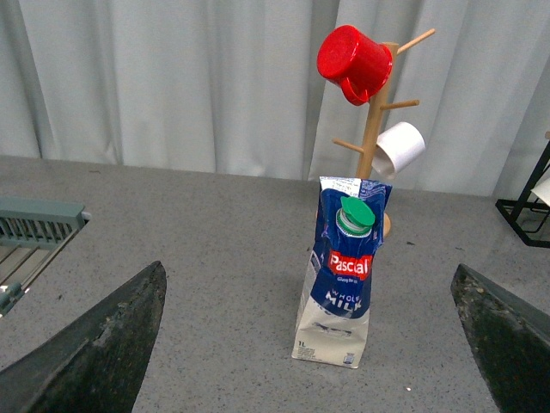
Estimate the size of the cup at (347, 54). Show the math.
True span ≈ 9.0 cm
Edges: (327, 36), (381, 86)
Span in the image = √((381 − 327)² + (86 − 36)²) = 74 px
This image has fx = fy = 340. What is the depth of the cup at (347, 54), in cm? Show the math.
Depth = focal length × true span ÷ span in the image = 340 × 9.0 ÷ 74 = 41.4 cm
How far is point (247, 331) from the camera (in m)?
0.407
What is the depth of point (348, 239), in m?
0.280
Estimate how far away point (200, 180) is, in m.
0.699
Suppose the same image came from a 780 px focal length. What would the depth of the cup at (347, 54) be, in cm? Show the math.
Depth = focal length × true span ÷ span in the image = 780 × 9.0 ÷ 74 = 94.9 cm
